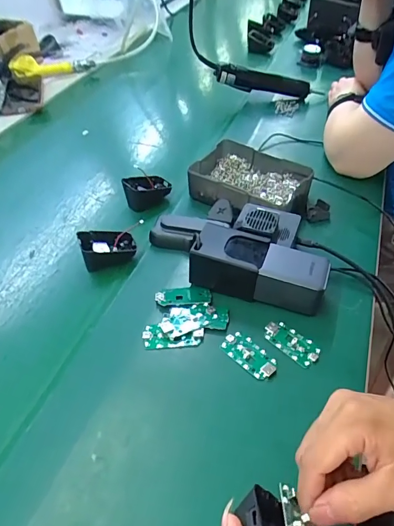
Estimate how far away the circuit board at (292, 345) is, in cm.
43.6
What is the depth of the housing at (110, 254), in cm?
50.8
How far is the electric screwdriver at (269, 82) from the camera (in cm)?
82.1
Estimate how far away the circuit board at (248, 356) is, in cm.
42.1
